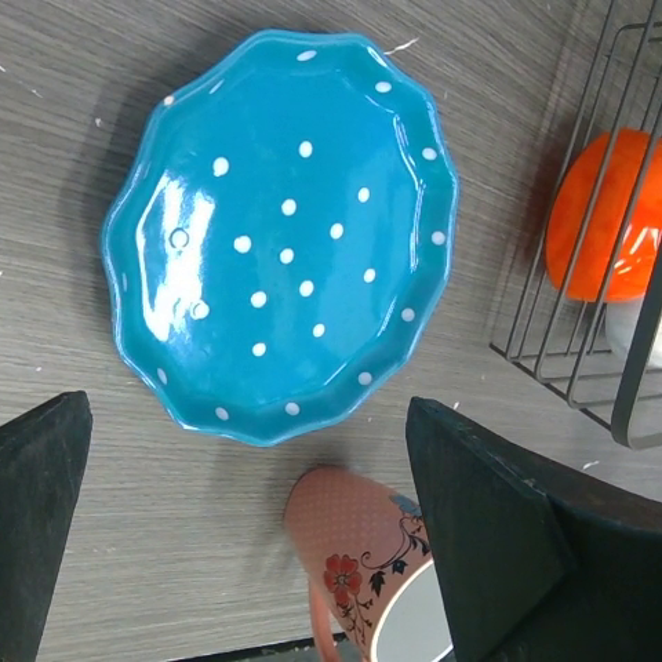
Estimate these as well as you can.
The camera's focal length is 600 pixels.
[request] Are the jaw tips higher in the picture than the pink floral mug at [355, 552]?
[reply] yes
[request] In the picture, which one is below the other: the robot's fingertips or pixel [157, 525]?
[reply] pixel [157, 525]
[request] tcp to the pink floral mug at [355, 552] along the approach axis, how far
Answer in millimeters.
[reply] 27 millimeters
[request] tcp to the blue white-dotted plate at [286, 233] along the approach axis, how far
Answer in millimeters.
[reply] 142 millimeters
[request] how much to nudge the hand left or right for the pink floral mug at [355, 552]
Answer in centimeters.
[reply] right 5.3 centimeters
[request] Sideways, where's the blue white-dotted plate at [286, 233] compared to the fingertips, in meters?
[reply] right 0.018 meters
